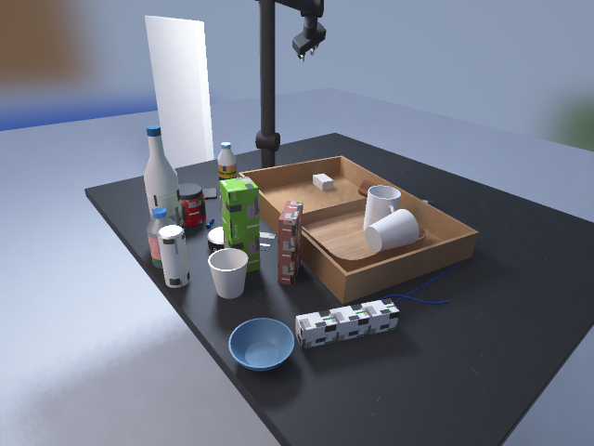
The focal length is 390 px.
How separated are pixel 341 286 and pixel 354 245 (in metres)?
0.22

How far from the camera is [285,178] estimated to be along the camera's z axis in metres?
1.33

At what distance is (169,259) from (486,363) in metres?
0.64

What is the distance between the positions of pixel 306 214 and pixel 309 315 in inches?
16.24

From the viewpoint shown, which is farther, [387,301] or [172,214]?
[172,214]

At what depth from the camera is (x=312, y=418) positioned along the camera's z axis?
59.4cm

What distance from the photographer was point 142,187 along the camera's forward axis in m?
1.30

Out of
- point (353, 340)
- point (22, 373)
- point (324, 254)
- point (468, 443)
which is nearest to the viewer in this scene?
point (468, 443)

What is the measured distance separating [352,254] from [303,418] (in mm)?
463

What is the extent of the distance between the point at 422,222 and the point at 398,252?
203mm

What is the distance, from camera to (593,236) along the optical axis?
43.63 inches

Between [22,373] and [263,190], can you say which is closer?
[263,190]

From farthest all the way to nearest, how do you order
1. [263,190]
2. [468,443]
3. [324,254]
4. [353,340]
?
1. [263,190]
2. [324,254]
3. [353,340]
4. [468,443]

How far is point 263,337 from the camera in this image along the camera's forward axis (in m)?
0.72

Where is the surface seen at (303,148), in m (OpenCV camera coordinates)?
(0.031, -0.329, 1.702)

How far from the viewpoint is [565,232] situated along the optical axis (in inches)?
44.16

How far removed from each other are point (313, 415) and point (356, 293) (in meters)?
0.29

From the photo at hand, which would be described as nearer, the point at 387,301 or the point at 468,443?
the point at 468,443

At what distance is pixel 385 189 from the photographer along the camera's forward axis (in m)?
1.07

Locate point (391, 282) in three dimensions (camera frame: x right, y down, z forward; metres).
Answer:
(0.212, 0.133, 0.872)

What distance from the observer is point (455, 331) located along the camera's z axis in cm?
76.4

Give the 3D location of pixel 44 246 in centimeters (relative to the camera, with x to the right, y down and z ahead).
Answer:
(-149.8, 14.0, 229.3)

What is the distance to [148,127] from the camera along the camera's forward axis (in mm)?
862
